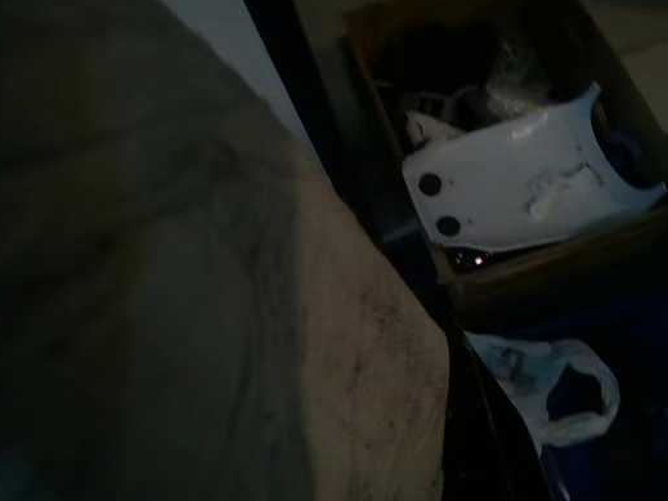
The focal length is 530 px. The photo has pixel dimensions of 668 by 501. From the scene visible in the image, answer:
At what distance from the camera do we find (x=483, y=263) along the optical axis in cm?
61.1

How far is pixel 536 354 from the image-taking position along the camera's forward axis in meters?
0.676

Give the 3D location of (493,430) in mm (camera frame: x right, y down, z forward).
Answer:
(22, 25, 71)

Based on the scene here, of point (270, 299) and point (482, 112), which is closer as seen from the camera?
point (270, 299)

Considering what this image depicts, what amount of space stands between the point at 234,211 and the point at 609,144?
702 millimetres

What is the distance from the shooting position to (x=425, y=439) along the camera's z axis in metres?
0.067

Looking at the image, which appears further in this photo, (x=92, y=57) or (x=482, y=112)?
(x=482, y=112)

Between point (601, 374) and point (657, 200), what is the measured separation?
8.82 inches

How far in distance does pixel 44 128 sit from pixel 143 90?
0.013m

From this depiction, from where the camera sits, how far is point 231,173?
69mm

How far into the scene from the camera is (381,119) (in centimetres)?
69.4

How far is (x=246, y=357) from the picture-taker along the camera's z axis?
64 mm

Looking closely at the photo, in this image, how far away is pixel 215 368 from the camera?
61 mm

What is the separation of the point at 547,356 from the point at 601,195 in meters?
0.214

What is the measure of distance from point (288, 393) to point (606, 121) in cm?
71.6

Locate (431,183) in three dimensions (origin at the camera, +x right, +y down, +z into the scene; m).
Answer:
(0.118, -0.082, 0.641)

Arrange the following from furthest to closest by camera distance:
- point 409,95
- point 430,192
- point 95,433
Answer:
1. point 409,95
2. point 430,192
3. point 95,433

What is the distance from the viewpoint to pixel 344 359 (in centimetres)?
6.6

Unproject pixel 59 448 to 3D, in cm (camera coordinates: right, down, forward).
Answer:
(-2.6, 1.9, 5.0)

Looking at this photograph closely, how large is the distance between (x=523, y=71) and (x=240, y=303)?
858 millimetres

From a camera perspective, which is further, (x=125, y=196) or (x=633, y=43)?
(x=633, y=43)

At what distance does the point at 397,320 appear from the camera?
0.068 metres

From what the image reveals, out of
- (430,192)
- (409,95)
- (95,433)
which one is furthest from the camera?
(409,95)
